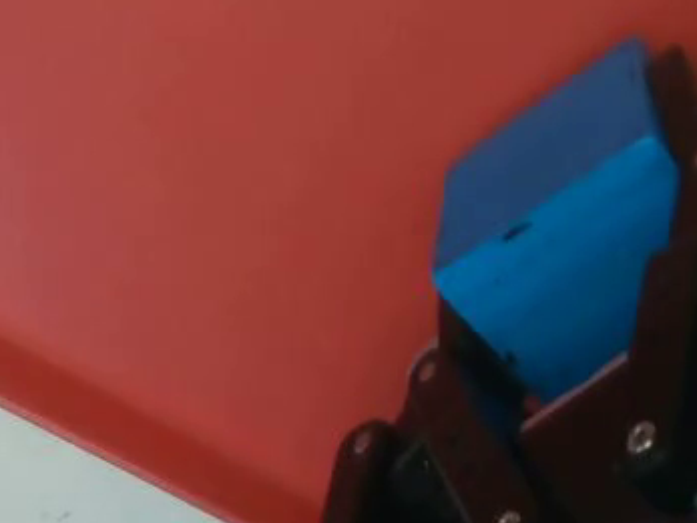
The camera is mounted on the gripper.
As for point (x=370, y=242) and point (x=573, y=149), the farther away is point (x=370, y=242).
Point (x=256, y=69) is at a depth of 272 millimetres.
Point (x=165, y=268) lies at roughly 298 millimetres from the camera.
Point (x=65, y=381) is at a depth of 314 millimetres.
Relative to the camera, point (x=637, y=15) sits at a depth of 257 millimetres.
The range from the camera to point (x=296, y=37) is 268 millimetres.
